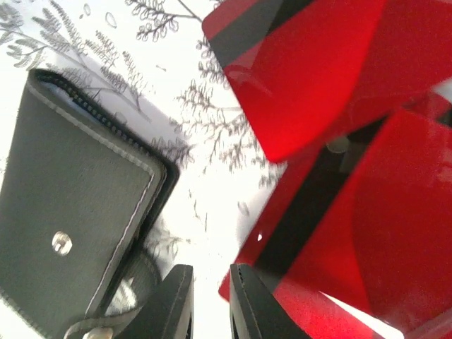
How far must the end effector move forward until its tips are level with the card holder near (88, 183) in centimeters? Roughly is fine.
About 3 centimetres.
How much left-right adjustment before the fingers are lined up with the card holder in centimeters? Roughly is fine.
5 centimetres to the left.
wrist camera: gripper needs up or down to point at the card holder?
Up.
